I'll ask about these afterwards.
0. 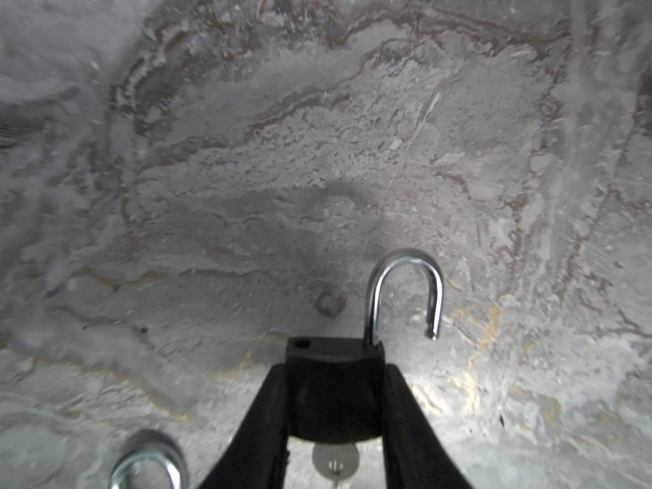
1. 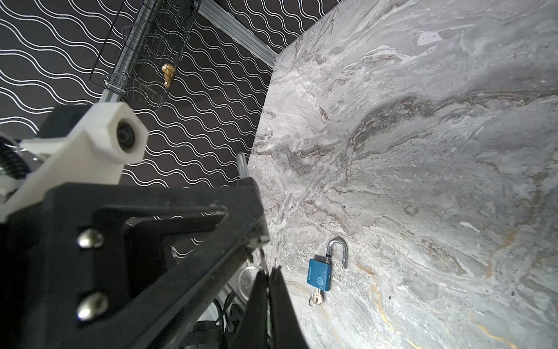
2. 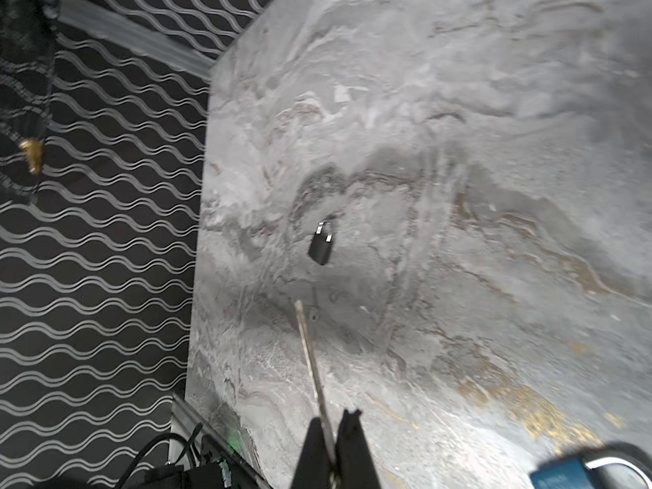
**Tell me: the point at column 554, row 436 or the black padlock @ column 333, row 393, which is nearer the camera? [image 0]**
black padlock @ column 333, row 393

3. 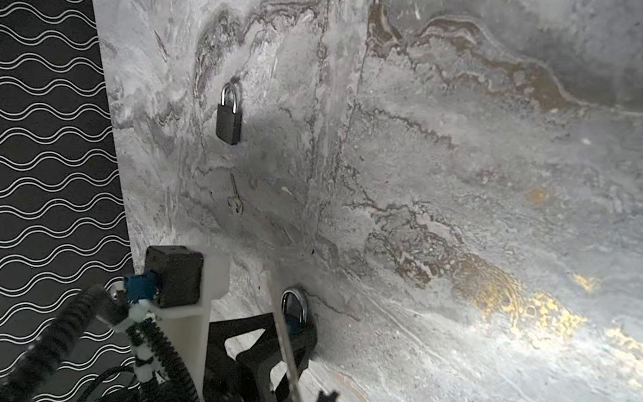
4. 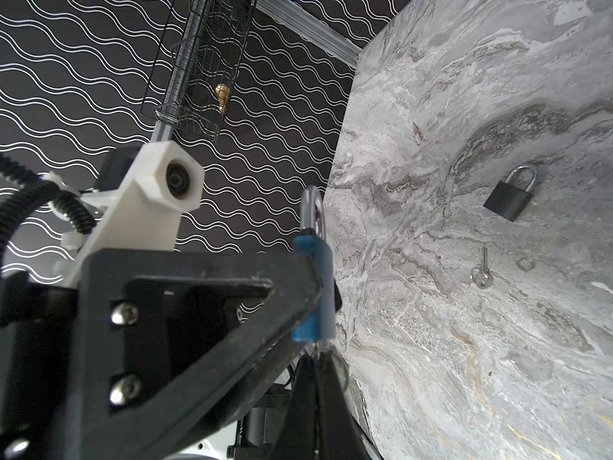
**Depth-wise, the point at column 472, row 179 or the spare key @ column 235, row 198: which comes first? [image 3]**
point at column 472, row 179

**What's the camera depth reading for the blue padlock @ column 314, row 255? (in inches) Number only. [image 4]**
3.7

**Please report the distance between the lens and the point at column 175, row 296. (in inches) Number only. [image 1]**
2.6

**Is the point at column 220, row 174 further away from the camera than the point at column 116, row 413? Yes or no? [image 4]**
Yes

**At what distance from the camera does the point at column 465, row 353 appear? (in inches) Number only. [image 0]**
5.1

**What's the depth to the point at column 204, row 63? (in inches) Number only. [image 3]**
15.0

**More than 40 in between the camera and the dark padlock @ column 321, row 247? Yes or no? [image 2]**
No

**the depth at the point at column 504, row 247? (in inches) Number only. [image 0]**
5.0

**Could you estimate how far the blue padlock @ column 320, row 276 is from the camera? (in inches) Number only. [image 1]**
11.5

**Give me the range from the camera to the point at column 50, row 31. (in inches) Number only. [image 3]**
26.4

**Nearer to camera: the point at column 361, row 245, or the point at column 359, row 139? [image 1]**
point at column 361, row 245

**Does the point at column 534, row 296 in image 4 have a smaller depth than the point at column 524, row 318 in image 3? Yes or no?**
No

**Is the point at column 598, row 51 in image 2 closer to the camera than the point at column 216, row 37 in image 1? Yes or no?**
Yes

